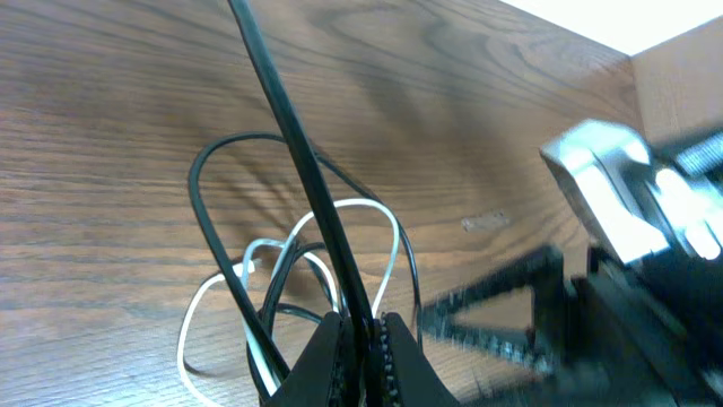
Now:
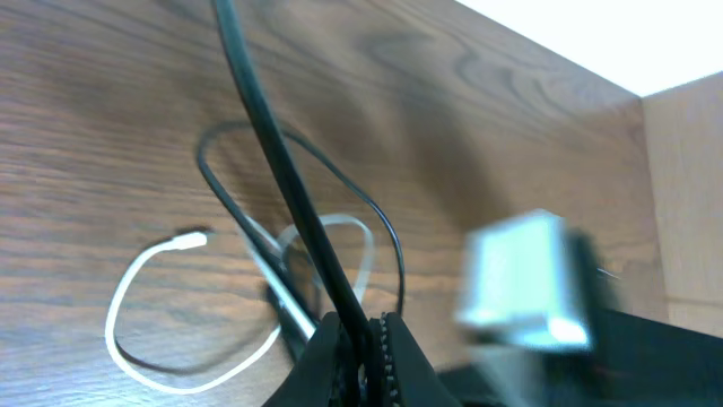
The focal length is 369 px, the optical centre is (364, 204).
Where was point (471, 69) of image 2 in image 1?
[443, 38]
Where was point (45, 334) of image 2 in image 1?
out of view
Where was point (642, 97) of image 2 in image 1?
[631, 56]
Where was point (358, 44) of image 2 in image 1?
[315, 20]
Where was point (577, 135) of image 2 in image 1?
[564, 99]
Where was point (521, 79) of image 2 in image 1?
[498, 46]
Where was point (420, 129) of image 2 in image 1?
[392, 104]
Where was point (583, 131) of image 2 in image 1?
[570, 95]
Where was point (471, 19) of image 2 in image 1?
out of view
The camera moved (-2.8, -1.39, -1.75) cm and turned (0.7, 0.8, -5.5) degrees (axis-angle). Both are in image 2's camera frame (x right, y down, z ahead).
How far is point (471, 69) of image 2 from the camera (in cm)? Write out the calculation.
Same point in image 1: (443, 38)
Lens distortion: small
Without the rotation = (443, 38) rotated by (-0.7, -0.8, 5.5) degrees = (452, 52)
Shift in x = 452 - 471 = -19 px
Pixels from centre = 452 - 364 = 88 px
Depth = (focal length * move right - pixels from centre * move ahead) / shift = (369 * (-2.8) - 88 * (-1.75)) / (-19) = (-1033.2 - (-154)) / (-19) = -879.2 / (-19) = 46.3 cm
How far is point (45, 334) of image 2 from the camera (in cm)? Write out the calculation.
Same point in image 1: out of view, so can't triangulate
Estimated depth ≈ 20.5 cm
